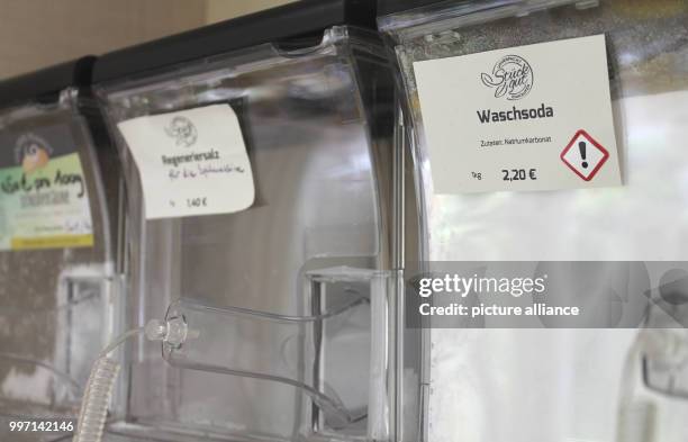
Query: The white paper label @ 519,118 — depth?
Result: 0.571 metres
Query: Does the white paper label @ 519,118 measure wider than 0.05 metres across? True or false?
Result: true
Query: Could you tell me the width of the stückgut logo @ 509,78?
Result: 0.025 metres
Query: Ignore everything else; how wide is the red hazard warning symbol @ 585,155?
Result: 0.022 metres
